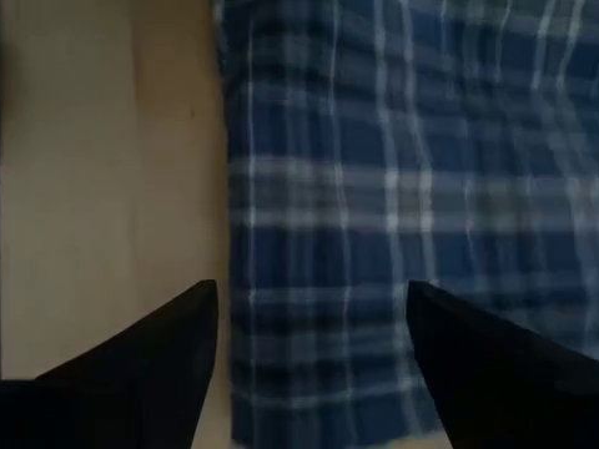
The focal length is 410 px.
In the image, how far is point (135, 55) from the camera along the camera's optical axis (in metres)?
0.190

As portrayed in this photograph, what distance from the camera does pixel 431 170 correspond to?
19.8 centimetres

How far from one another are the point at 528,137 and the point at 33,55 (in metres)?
0.253

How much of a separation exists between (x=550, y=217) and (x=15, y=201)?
25.5 cm

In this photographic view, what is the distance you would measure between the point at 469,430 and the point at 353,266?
0.303 ft

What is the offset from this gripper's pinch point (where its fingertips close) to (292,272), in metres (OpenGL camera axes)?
(-0.007, 0.000, -0.048)

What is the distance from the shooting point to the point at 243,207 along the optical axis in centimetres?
15.4

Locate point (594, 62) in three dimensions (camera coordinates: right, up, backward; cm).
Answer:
(17.0, 9.3, -24.3)

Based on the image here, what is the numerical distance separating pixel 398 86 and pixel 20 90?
171 mm

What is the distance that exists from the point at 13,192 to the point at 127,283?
61 millimetres

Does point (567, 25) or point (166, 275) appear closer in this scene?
point (166, 275)

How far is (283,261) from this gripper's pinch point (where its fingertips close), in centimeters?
4.8

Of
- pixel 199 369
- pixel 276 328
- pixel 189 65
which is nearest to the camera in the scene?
pixel 199 369

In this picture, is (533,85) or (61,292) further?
(533,85)

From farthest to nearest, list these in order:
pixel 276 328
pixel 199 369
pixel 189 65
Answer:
pixel 189 65 > pixel 276 328 > pixel 199 369

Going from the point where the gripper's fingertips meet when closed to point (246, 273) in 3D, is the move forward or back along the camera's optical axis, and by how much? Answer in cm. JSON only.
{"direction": "forward", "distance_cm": 4.2}

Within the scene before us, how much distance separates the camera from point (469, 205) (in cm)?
20.5

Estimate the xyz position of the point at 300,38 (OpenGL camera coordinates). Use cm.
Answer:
(0.0, 7.6, -16.5)

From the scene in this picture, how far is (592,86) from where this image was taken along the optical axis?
0.248 meters

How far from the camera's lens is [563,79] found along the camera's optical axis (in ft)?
0.798

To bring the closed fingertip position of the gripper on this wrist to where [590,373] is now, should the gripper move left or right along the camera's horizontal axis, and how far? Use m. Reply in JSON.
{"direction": "right", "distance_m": 0.039}

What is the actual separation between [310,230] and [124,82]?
113 millimetres

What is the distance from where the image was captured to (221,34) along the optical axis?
193 mm

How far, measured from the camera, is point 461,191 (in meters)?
0.204

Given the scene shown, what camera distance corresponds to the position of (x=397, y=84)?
0.195 m

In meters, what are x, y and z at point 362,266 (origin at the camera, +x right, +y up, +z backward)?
(0.026, -0.017, -0.171)
